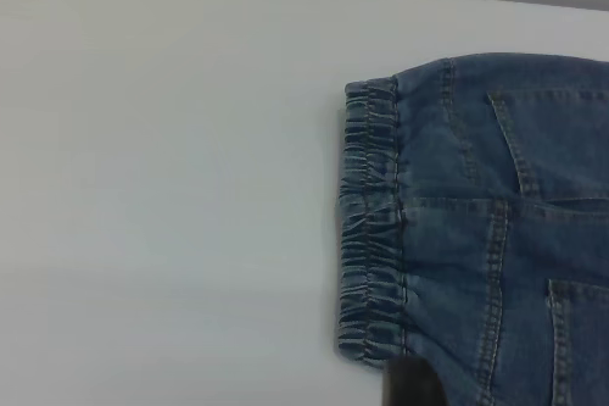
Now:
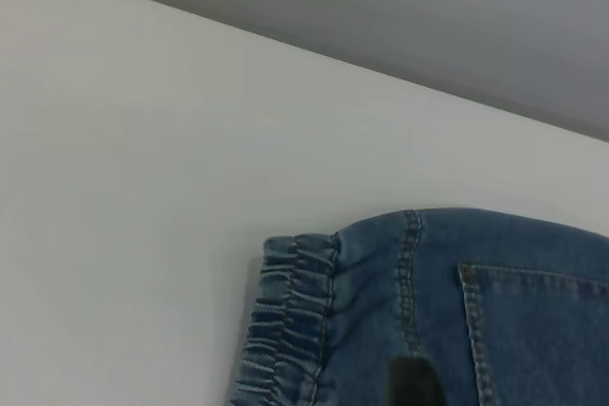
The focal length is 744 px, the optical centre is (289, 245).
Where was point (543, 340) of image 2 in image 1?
[558, 128]
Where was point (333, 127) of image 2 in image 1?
[380, 27]
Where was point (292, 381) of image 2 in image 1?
[380, 162]
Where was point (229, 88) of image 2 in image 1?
[301, 14]
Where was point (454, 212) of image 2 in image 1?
[478, 58]
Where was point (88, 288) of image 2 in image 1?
[234, 137]
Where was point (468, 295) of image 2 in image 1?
[497, 108]
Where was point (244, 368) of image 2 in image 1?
[346, 160]
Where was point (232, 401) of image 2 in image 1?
[342, 179]
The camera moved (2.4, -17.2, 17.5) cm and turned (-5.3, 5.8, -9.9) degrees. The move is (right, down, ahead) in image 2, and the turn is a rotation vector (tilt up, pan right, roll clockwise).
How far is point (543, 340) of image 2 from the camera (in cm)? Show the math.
Match in image 1: (558, 128)
Lens distortion: small
Without the rotation = (558, 128) rotated by (5.3, -5.8, 9.9) degrees = (501, 103)
Shift in y = 103 − 340 = -237 px
Pixels from centre = 103 − 245 = -142 px
Depth = (focal length × move down − pixels from centre × move ahead) ÷ shift = (744 × (-17.2) − (-142) × 17.5) ÷ (-237) = (-12796.8 − (-2485)) ÷ (-237) = -10311.8 ÷ (-237) = 43.5 cm
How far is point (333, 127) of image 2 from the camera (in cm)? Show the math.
Match in image 1: (380, 27)
Lens distortion: small
Without the rotation = (380, 27) rotated by (5.3, -5.8, 9.9) degrees = (349, -34)
Shift in y = -34 − 127 = -161 px
Pixels from centre = -34 − 245 = -279 px
Depth = (focal length × move down − pixels from centre × move ahead) ÷ shift = (744 × (-17.2) − (-279) × 17.5) ÷ (-161) = (-12796.8 − (-4882.5)) ÷ (-161) = -7914.3 ÷ (-161) = 49.2 cm
